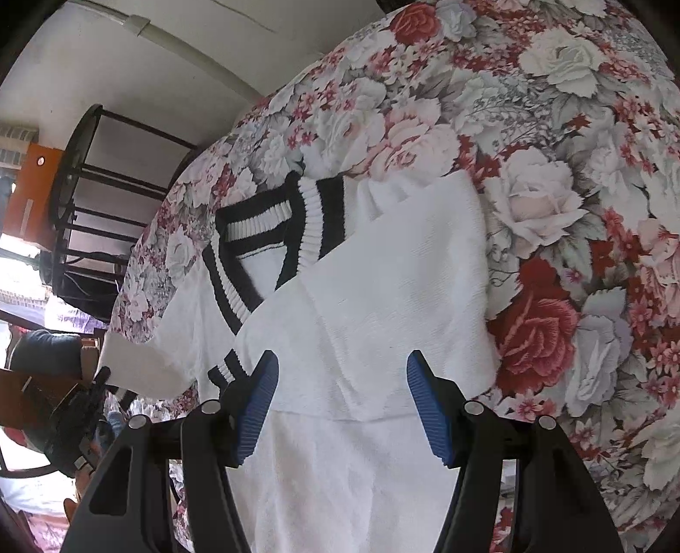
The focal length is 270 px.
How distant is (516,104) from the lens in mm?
138

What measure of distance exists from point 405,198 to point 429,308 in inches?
3.17

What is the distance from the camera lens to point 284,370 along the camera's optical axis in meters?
0.234

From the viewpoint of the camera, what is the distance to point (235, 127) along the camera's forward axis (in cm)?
35.7

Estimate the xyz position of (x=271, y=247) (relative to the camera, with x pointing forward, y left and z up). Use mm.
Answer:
(267, 71, 31)

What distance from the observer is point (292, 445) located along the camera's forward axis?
21.5 cm

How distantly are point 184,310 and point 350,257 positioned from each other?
29.5 cm

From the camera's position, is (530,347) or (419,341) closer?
(530,347)

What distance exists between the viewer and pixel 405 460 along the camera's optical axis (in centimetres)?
14.5

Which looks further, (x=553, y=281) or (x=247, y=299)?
(x=247, y=299)

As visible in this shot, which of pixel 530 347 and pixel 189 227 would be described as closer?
pixel 530 347

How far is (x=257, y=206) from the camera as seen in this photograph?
0.281 m

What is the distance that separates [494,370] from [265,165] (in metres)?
0.292

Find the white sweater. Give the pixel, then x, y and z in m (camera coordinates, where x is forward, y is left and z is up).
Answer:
[363, 296], at (0.191, -0.017, -0.015)

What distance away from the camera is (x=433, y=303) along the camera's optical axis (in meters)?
0.160

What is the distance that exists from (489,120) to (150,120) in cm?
88.1

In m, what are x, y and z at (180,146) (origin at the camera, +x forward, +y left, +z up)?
(0.686, 0.525, 0.435)

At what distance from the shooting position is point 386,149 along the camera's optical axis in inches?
8.13
